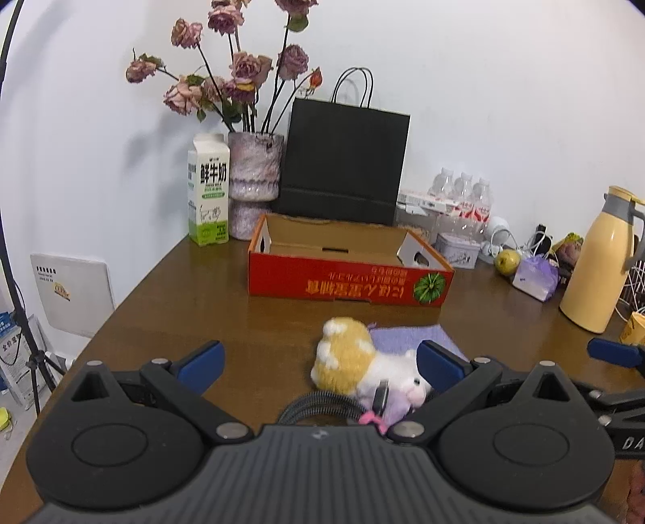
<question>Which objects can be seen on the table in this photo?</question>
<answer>The table holds a red cardboard box, a black paper bag, a milk carton, a vase of flowers, a plush toy and several plastic bottles.</answer>
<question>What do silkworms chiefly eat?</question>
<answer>Mulberry leaves</answer>
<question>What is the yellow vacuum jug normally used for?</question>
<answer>Keeping drinks hot or cold</answer>
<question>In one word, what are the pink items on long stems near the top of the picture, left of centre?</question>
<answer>Flowers</answer>
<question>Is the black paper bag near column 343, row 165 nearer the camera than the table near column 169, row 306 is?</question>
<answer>no</answer>
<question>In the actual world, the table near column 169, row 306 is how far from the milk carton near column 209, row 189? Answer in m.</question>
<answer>0.274 m</answer>
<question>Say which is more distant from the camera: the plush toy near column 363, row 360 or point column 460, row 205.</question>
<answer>The more distant is point column 460, row 205.</answer>
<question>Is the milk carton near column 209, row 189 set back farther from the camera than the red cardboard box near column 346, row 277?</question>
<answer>yes</answer>
